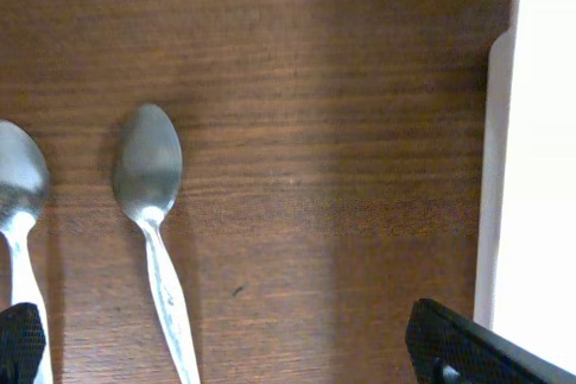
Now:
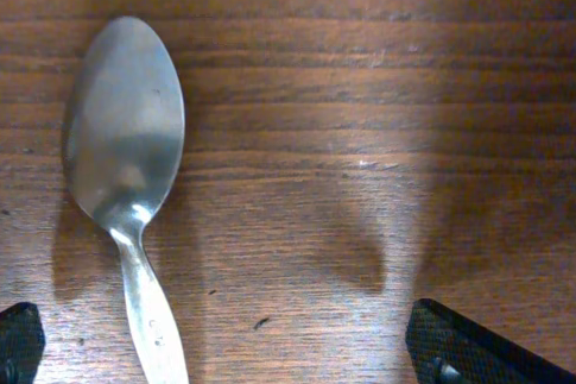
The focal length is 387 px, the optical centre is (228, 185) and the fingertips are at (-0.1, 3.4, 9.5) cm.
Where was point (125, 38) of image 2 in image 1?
[147, 116]
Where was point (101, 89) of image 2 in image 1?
[134, 145]
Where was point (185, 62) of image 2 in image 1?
[182, 126]
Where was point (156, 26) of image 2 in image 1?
[165, 108]
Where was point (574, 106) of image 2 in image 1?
[415, 141]
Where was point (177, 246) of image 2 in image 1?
[180, 239]
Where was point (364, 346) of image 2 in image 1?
[308, 306]
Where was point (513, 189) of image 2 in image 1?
[388, 194]
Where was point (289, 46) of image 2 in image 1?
[240, 115]
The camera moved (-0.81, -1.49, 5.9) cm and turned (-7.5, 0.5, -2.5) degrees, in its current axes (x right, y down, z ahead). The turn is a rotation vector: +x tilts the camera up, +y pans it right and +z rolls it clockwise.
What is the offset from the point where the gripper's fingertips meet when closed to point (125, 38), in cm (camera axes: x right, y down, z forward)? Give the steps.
In image 1: (147, 116)
Lens distortion: small
With the camera's turn undone = (147, 116) rotated by (7.5, -0.5, 2.5) degrees = (145, 58)
Disparity in x = 145 - 125 = 20 px
Pixels from centre = 145 - 228 = -83 px
Depth = (focal length · move right - pixels from centre · move ahead) / disparity = (387 · (-0.81) - (-83) · 5.9) / 20 = (-313.47 - (-489.7)) / 20 = 176.23 / 20 = 8.8 cm
Right of the camera = (x - centre x) · depth / focal length = (125 - 228) · 8.8 / 387 = -2.3 cm
Down from the camera = (y - centre y) · depth / focal length = (38 - 185) · 8.8 / 387 = -3.3 cm
Offset = (right, down, depth) - fingertips = (-2.3, -3.3, 8.8) - (-0.1, 3.4, 9.5) = (-2.2, -6.7, -0.7) cm
If I closed now, would that point be between the fingertips? no
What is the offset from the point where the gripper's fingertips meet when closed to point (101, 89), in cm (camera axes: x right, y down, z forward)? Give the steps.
In image 1: (134, 145)
Lens distortion: small
With the camera's turn undone = (134, 145) rotated by (7.5, -0.5, 2.5) degrees = (131, 88)
Disparity in x = 131 - 101 = 30 px
Pixels from centre = 131 - 228 = -97 px
Depth = (focal length · move right - pixels from centre · move ahead) / disparity = (387 · (-0.81) - (-97) · 5.9) / 30 = (-313.47 - (-572.3)) / 30 = 258.83 / 30 = 8.6 cm
Right of the camera = (x - centre x) · depth / focal length = (101 - 228) · 8.6 / 387 = -2.8 cm
Down from the camera = (y - centre y) · depth / focal length = (89 - 185) · 8.6 / 387 = -2.1 cm
Offset = (right, down, depth) - fingertips = (-2.8, -2.1, 8.6) - (-0.1, 3.4, 9.5) = (-2.7, -5.5, -0.9) cm
If I closed now, would that point be between the fingertips? no
